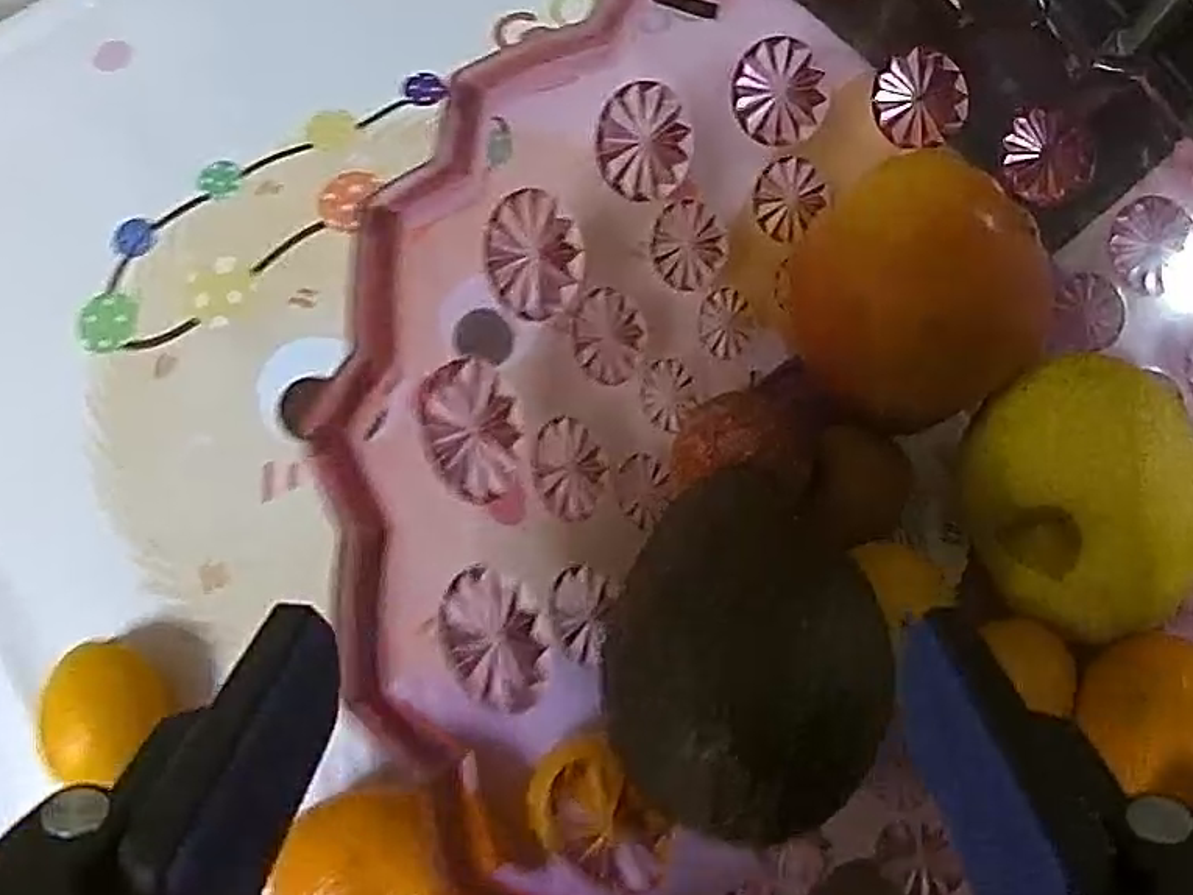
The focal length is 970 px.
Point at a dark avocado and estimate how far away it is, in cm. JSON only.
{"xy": [747, 640], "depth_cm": 16.2}
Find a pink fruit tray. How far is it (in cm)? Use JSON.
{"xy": [574, 273], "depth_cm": 22.2}
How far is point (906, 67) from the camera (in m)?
0.250
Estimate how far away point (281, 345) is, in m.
0.241
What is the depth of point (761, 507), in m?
0.184
